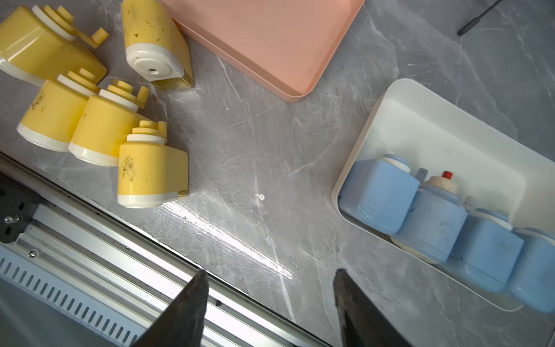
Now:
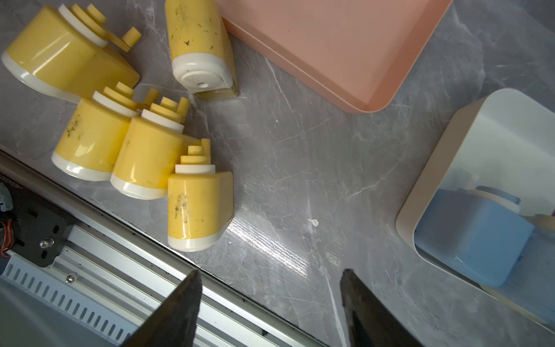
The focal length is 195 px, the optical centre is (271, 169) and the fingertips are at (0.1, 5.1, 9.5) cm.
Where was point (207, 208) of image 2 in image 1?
[153, 170]
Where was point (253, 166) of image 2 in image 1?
[207, 148]
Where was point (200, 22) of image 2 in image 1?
[148, 19]
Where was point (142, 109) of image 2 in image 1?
[100, 89]
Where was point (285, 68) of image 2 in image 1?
[233, 64]
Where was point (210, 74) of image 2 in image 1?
[158, 61]
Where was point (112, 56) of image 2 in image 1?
[79, 50]
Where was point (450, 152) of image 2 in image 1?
[366, 129]
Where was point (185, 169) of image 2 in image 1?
[135, 138]
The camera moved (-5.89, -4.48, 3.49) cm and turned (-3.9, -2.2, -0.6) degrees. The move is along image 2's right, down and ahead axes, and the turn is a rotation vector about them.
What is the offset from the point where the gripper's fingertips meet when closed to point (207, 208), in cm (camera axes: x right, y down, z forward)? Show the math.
In image 1: (153, 170)
Lens distortion: small
Corrected for the turn = (153, 170) rotated by (3.9, 2.2, 0.6) degrees = (163, 156)
Shift in y = 156 − 208 = -52 px
Pixels from centre = 156 − 169 = -13 px
Depth = (focal length × move down − pixels from centre × move ahead) ÷ shift = (195 × (-4.48) − (-13) × 3.49) ÷ (-52) = (-873.6 − (-45.37)) ÷ (-52) = -828.23 ÷ (-52) = 15.9 cm
Right of the camera ≈ -5.2 cm
Down from the camera ≈ 2.9 cm
Offset = (right, down, depth) − fingertips = (-5.2, 2.9, 15.9) − (0.1, 5.1, 9.5) = (-5.3, -2.2, 6.4) cm
Is that point where the fingertips would close? no
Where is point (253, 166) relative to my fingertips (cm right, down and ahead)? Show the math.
In image 1: (207, 148)
Lens distortion: small
Corrected for the turn = (207, 148) rotated by (3.9, 2.2, 0.6) degrees = (215, 134)
Shift in x = 215 − 253 = -38 px
Pixels from centre = 215 − 271 = -56 px
Depth = (focal length × move right − pixels from centre × move ahead) ÷ shift = (195 × (-5.89) − (-56) × 3.49) ÷ (-38) = (-1148.55 − (-195.44)) ÷ (-38) = -953.11 ÷ (-38) = 25.1 cm
Right of the camera = (x − centre x) × depth ÷ focal length = (253 − 271) × 25.1 ÷ 195 = -2.3 cm
Down from the camera = (y − centre y) × depth ÷ focal length = (166 − 169) × 25.1 ÷ 195 = -0.4 cm
Offset = (right, down, depth) − fingertips = (-2.3, -0.4, 25.1) − (0.1, 5.1, 9.5) = (-2.4, -5.5, 15.6) cm
Is that point where the fingertips would close? no
